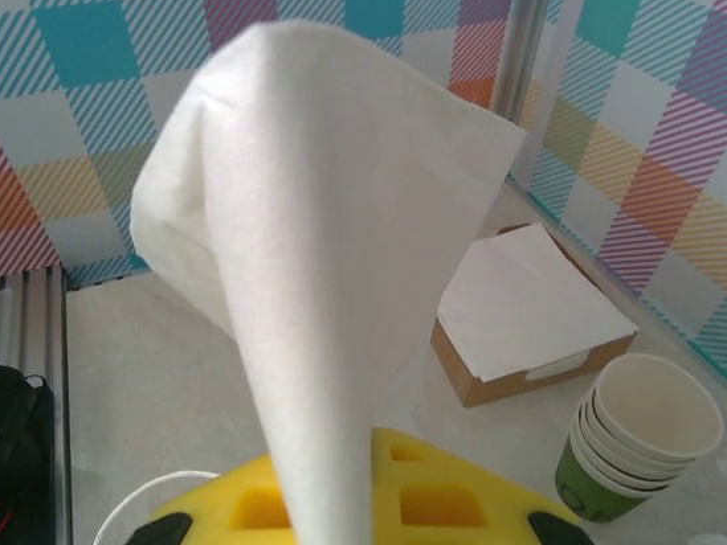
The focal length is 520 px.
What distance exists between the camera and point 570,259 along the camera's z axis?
0.670m

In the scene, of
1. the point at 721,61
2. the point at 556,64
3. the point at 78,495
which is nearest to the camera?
the point at 78,495

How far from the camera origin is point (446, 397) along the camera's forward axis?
596 millimetres

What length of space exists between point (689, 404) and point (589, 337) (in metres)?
0.172

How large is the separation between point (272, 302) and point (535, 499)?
4.2 centimetres

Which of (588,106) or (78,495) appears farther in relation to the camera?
(588,106)

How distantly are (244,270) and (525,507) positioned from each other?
4.5 centimetres

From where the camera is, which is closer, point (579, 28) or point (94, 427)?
point (94, 427)

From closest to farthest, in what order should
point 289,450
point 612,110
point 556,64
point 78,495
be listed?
point 289,450 < point 78,495 < point 612,110 < point 556,64

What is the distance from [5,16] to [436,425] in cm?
61.6

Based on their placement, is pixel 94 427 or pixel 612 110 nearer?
pixel 94 427

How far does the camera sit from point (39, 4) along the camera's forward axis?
1.678 ft

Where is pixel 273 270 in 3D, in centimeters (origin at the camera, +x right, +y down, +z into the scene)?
(-1.1, 0.0, 6.3)

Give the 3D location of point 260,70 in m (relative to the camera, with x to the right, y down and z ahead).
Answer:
(-0.013, -0.026, 0.066)

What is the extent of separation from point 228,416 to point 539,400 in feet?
1.147

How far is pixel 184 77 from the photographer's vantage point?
24.50 inches

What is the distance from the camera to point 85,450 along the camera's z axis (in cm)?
53.8

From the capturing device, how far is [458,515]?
2.83 inches

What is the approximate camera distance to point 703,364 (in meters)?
0.652

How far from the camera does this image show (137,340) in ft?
2.101

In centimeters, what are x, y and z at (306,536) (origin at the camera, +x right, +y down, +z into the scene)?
(-0.6, 2.8, 5.6)

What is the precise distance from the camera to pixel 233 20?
0.602m
